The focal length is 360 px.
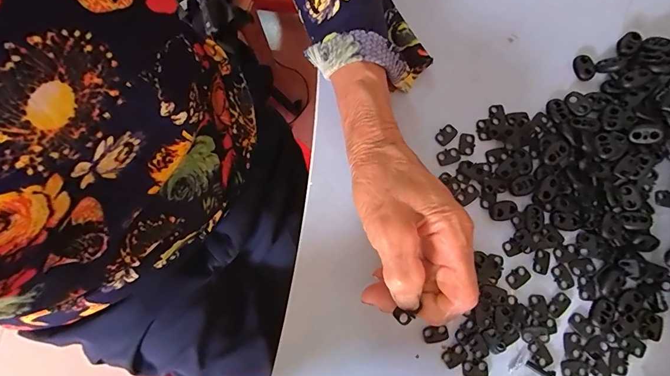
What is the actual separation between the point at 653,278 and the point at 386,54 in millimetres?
251

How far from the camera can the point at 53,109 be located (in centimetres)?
20.5

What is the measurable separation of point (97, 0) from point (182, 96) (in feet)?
0.268

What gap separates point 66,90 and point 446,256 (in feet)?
0.770

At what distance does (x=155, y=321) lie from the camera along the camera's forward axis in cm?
38.2

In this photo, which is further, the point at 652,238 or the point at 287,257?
the point at 287,257

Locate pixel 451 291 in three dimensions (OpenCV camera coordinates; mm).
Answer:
(67, 59, 206)

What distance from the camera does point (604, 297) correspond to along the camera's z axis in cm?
25.8

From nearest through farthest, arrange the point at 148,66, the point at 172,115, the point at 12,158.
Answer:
the point at 12,158 < the point at 148,66 < the point at 172,115

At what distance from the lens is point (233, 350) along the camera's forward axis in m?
0.386

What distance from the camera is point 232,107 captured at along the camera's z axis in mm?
374

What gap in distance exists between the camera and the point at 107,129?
0.237 m

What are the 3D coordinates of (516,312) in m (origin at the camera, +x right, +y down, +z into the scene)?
(0.132, 0.091, 0.259)

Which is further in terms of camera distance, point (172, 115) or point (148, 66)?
point (172, 115)

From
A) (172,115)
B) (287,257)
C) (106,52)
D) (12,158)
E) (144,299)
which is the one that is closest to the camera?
(12,158)

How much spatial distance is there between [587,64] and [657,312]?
197 mm

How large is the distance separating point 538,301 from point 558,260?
36 mm

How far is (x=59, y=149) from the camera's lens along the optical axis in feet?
0.706

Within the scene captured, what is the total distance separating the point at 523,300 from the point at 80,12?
0.338 m

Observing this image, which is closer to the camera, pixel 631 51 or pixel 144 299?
pixel 631 51

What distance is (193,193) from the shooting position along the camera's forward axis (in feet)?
1.097

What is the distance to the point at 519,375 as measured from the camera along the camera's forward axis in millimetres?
251

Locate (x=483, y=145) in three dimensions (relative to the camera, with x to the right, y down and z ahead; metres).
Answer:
(0.121, -0.034, 0.289)
